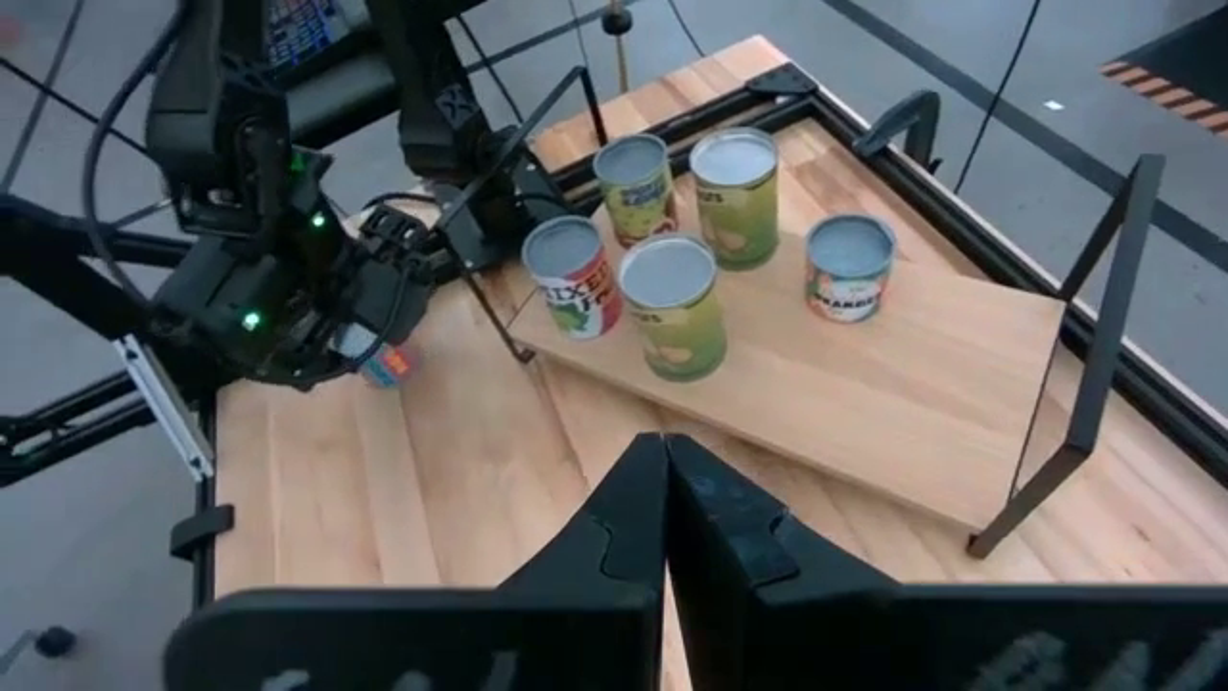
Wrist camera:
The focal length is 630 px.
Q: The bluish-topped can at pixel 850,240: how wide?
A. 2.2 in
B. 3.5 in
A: A
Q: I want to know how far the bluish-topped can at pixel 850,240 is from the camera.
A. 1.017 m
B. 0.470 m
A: B
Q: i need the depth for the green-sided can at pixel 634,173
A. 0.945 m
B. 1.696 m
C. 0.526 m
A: C
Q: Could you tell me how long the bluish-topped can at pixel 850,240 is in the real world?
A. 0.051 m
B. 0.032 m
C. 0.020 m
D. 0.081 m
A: D
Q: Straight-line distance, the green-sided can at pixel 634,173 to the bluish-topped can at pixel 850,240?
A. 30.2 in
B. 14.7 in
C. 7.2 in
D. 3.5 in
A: C
